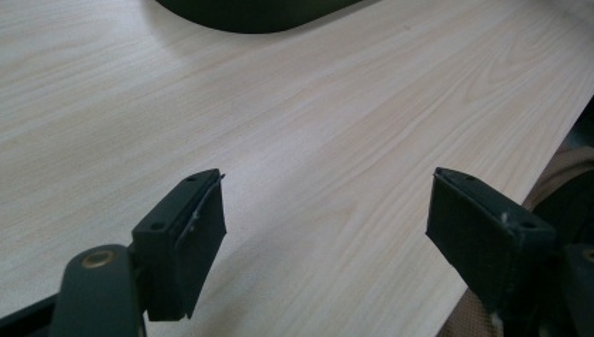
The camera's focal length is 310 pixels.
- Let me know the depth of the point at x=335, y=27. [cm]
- 23.8 centimeters
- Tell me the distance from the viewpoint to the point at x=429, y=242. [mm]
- 167 millimeters
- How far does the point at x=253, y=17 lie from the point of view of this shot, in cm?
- 20.1 centimeters
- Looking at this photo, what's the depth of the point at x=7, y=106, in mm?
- 149 millimeters
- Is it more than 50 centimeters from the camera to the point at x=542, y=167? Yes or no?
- No
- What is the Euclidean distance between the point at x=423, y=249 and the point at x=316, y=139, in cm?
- 8.5 centimeters
